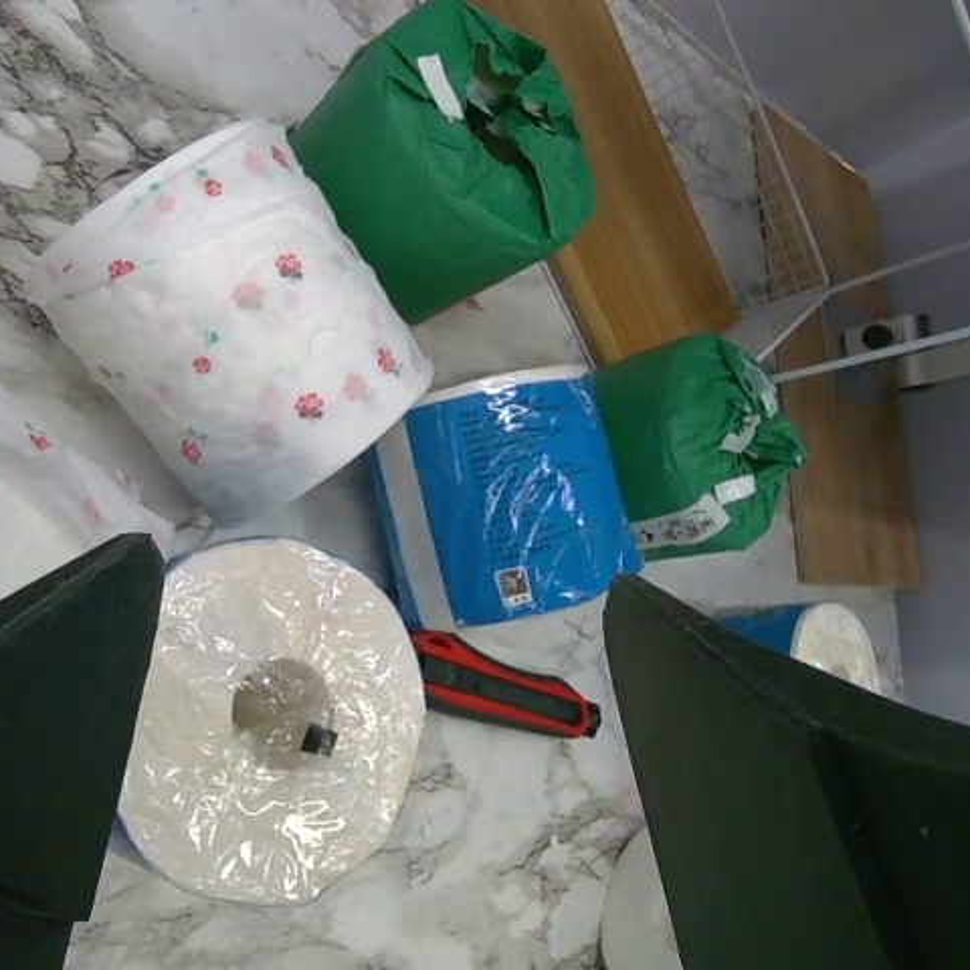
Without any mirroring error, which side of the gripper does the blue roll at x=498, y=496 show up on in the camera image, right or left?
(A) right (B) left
A

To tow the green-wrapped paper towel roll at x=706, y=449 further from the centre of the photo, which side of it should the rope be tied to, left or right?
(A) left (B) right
B

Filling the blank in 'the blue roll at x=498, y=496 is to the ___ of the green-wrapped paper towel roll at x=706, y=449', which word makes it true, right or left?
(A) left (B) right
A

